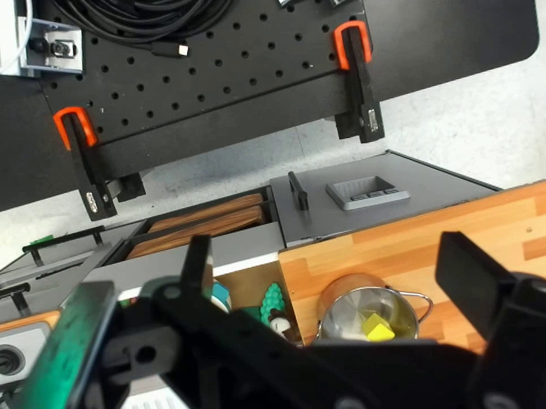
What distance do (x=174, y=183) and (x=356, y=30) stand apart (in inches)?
33.78

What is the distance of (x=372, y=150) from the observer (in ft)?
3.76

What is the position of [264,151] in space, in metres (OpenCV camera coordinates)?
(-0.023, -0.146, 1.146)

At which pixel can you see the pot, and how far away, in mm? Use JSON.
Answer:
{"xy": [340, 317], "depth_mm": 575}

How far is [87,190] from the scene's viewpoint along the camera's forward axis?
0.40m

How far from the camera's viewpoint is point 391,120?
1.12 metres

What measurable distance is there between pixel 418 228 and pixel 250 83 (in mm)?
332

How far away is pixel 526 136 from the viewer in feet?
3.71

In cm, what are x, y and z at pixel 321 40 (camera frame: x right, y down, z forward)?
(4.5, -15.3, 39.2)

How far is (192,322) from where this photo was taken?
0.10 metres

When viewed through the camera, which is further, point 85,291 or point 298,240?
point 298,240

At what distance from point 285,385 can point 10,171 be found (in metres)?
0.45

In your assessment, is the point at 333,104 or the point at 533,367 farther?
the point at 333,104

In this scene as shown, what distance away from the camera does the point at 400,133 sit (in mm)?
1131

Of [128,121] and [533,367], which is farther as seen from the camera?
[128,121]

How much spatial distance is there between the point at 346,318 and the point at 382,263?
0.10m

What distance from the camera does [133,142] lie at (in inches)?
16.54

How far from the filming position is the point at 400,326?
0.57 m
